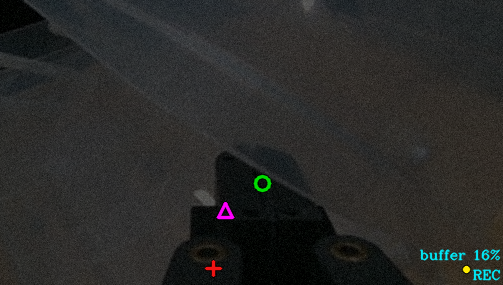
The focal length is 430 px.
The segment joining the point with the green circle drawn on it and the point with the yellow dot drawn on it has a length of 288 millimetres.
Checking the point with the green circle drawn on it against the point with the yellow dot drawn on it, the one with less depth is the point with the green circle drawn on it.
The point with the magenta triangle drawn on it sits 81 millimetres from the camera.
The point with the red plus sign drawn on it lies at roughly 66 millimetres from the camera.
